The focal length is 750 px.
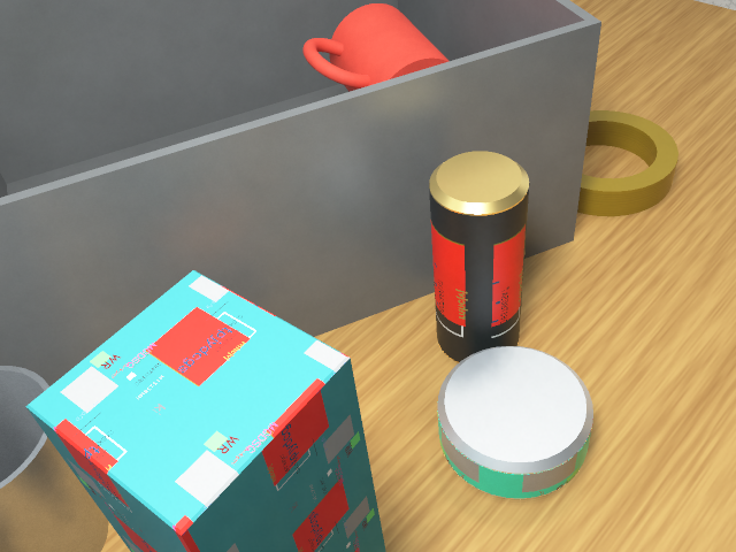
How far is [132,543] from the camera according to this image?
0.883 ft

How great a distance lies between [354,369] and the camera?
48.3 centimetres

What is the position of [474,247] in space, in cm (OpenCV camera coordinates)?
(5.7, -1.5, 39.8)

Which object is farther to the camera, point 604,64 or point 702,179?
point 604,64

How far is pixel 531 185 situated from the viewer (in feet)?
1.616

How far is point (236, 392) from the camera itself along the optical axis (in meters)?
0.218

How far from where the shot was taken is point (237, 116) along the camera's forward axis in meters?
0.706

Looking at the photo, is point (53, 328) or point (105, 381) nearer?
point (105, 381)

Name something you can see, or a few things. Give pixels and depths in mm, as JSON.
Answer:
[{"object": "can", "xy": [514, 421], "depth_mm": 403}]

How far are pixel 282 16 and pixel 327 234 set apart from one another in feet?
0.985

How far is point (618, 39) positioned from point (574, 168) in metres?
0.315

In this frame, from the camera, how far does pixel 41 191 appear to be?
1.195 ft

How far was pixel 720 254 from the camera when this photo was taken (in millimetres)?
523

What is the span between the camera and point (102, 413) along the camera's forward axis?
218 millimetres

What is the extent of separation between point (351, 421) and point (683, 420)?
0.889 ft

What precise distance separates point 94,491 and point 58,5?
18.54 inches

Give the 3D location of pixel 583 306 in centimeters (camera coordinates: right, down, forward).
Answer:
(14.5, 2.0, 50.1)

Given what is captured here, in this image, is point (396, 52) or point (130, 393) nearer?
point (130, 393)
